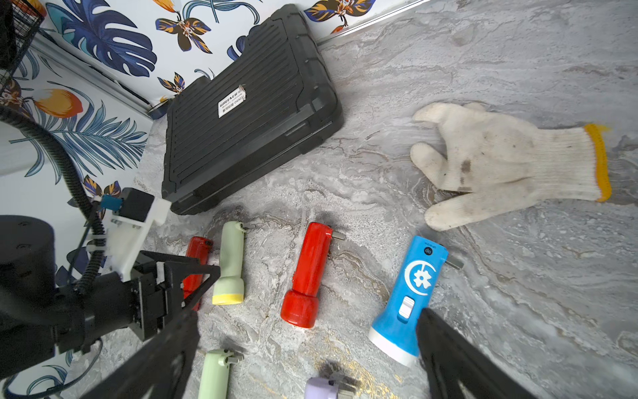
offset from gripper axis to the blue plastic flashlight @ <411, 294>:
right 105 millimeters, down 101 millimeters
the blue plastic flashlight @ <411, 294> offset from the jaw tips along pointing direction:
103 millimeters
